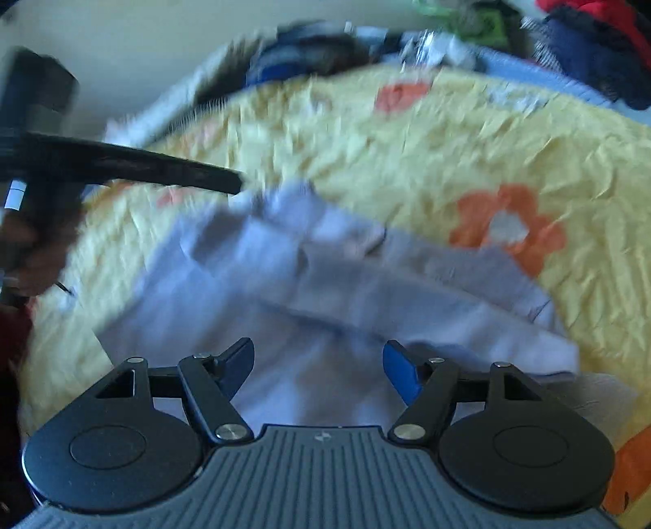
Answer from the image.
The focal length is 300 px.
Q: the depth at the yellow bedspread at (468,143) (centimeters)? Round it. Use a full sentence.
A: The photo places the yellow bedspread at (468,143) at a depth of 29 cm.
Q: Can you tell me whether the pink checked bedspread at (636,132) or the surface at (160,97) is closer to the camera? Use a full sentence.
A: I can't spot any pink checked bedspread.
Q: Pick the farther one: the surface at (375,165) or the surface at (370,269). Use a full sentence.
A: Of the pair the surface at (375,165) and the surface at (370,269), the one farther out is the surface at (375,165).
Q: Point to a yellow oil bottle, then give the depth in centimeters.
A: I can't spot any yellow oil bottle.
